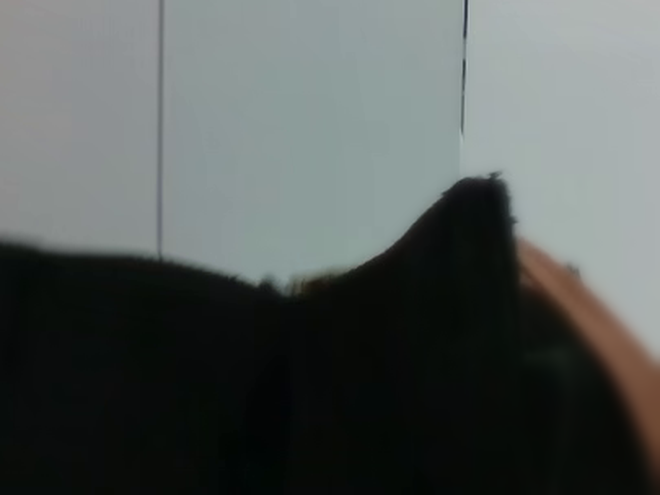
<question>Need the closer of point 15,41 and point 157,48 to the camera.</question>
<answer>Point 15,41.</answer>
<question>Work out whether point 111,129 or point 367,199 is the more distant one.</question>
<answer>Point 367,199.</answer>
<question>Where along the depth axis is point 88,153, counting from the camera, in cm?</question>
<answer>55.9cm.</answer>
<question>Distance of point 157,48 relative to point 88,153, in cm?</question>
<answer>8.5cm.</answer>
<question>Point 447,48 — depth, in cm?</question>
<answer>91.8cm.</answer>
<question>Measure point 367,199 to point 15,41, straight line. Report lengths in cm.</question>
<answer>37.4cm.</answer>
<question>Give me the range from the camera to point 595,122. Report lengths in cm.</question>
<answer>89.0cm.</answer>
